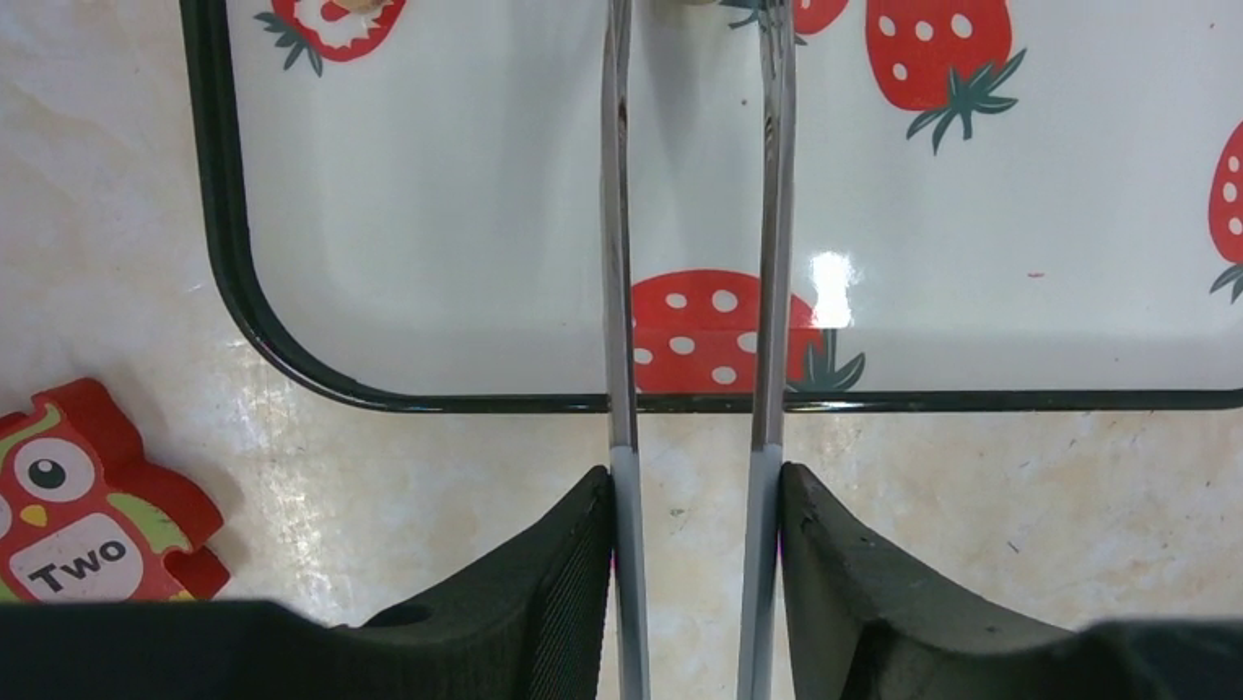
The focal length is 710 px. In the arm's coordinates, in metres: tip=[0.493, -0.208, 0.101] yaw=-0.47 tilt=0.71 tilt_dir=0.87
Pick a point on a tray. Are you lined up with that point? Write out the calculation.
Tray: pixel (1085, 170)
Where the gripper would land, going straight down: (658, 418)
Error right in the image ≈ 0.141 m
Error up in the image ≈ 0.076 m
Image right, in the arm's axes = (cos(yaw), sin(yaw)) = (cos(-0.47), sin(-0.47)) = (0.892, -0.453)
Image up, in the arm's axes = (-sin(yaw), cos(yaw)) = (0.453, 0.892)
Move = error right × image right + error up × image up = 0.141 × (0.892, -0.453) + 0.076 × (0.453, 0.892) = (0.160, 0.004) m
Goal = tip + move = (0.493, -0.208) + (0.160, 0.004) = (0.653, -0.204) m
Length of the move = √(0.160² + 0.004²) = 0.160 m
Lined up (within 0.02 m)? 0.160 ≥ 0.02, so no
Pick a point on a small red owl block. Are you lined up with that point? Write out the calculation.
Small red owl block: pixel (109, 521)
Where the gripper would land, going straight down: (658, 418)
Error right in the image ≈ -0.147 m
Error up in the image ≈ -0.021 m
Image right, in the arm's axes = (cos(yaw), sin(yaw)) = (cos(-0.47), sin(-0.47)) = (0.892, -0.453)
Image up, in the arm's axes = (-sin(yaw), cos(yaw)) = (0.453, 0.892)
Move = error right × image right + error up × image up = -0.147 × (0.892, -0.453) + (-0.021) × (0.453, 0.892) = (-0.141, 0.048) m
Goal = tip + move = (0.493, -0.208) + (-0.141, 0.048) = (0.352, -0.160) m
Length of the move = √((-0.141)² + 0.048²) = 0.149 m
Lined up (within 0.02 m)? 0.149 ≥ 0.02, so no
